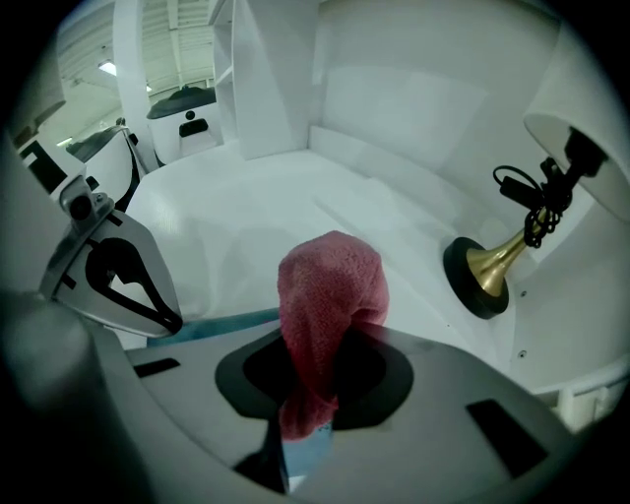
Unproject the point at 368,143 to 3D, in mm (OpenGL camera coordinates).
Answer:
(121, 253, -305)

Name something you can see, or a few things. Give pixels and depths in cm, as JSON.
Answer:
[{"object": "red cloth", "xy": [331, 296], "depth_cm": 7.7}]

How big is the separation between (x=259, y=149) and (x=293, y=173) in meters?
0.165

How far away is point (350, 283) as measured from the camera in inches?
3.25

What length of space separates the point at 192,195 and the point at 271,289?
28.8 cm

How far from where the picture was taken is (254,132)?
0.323 m

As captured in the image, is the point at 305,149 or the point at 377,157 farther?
the point at 305,149

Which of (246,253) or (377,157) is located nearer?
(246,253)

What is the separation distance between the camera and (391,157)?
0.927 feet

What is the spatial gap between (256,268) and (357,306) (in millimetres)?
126

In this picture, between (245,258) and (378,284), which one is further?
(245,258)

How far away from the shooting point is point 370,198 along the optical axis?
0.862 ft

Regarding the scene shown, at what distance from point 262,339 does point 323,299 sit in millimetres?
38

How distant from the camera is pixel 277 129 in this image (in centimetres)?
35.4

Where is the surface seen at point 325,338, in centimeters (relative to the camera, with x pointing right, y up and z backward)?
(0.4, -4.6, -6.8)

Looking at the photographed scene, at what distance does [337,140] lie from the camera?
36.1 centimetres

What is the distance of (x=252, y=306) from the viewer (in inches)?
5.36

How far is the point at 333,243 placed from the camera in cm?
10.1
